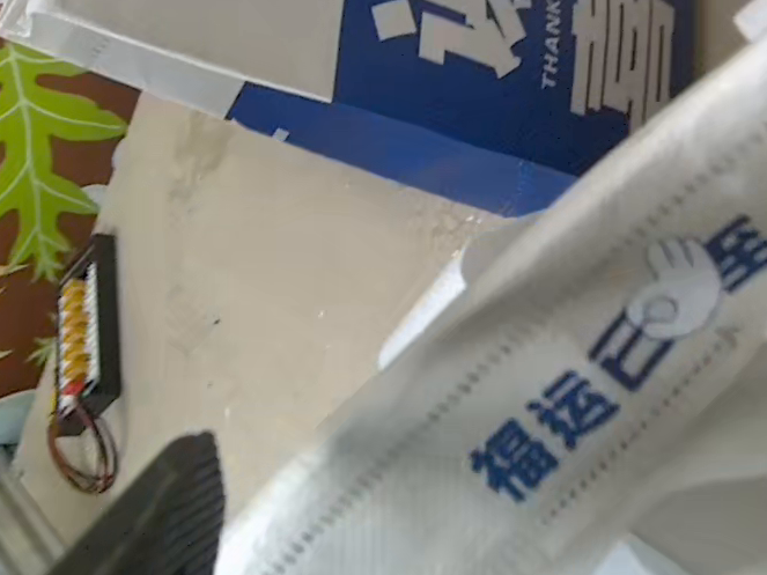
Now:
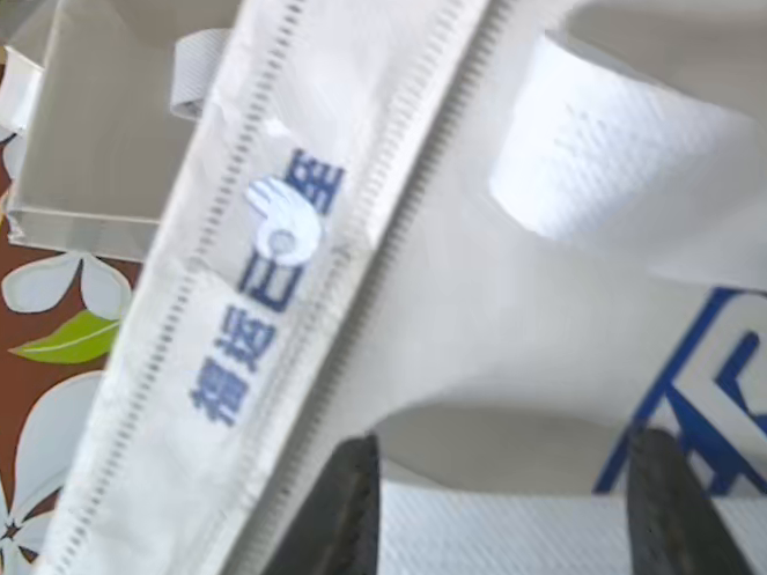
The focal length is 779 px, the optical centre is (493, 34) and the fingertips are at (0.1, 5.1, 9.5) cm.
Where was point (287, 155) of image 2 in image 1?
[726, 219]
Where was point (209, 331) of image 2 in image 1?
[526, 392]
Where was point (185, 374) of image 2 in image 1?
[472, 430]
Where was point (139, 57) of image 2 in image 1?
out of view
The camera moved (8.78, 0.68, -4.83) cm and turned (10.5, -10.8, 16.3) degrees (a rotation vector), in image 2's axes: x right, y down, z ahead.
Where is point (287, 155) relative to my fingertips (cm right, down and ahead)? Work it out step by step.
In image 1: (726, 219)
Lens distortion: small
Without the rotation = (726, 219) rotated by (-10.5, 10.8, -16.3) degrees = (988, 292)
Shift in x = 988 - 287 = 701 px
Pixels from centre = 988 - 493 = 495 px
Depth = (focal length * move right - pixels from centre * move ahead) / shift = (779 * 8.78 - 495 * (-4.83)) / 701 = (6839.62 - (-2390.85)) / 701 = 9230.47 / 701 = 13.2 cm
Right of the camera: about -3.5 cm
Down from the camera: about 1.9 cm
From the fingertips = (right, down, depth) - fingertips = (-3.5, 1.9, 13.2) - (0.1, 5.1, 9.5) = (-3.6, -3.2, 3.7) cm
Between the fingers? no
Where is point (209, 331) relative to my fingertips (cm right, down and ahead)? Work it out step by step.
In image 1: (526, 392)
Lens distortion: small
Without the rotation = (526, 392) rotated by (-10.5, 10.8, -16.3) degrees = (825, 550)
Shift in x = 825 - 209 = 616 px
Pixels from centre = 825 - 493 = 332 px
Depth = (focal length * move right - pixels from centre * move ahead) / shift = (779 * 8.78 - 332 * (-4.83)) / 616 = (6839.62 - (-1603.56)) / 616 = 8443.18 / 616 = 13.7 cm
Right of the camera: about -5.0 cm
Down from the camera: about 4.9 cm
From the fingertips = (right, down, depth) - fingertips = (-5.0, 4.9, 13.7) - (0.1, 5.1, 9.5) = (-5.1, -0.2, 4.2) cm
Between the fingers? no
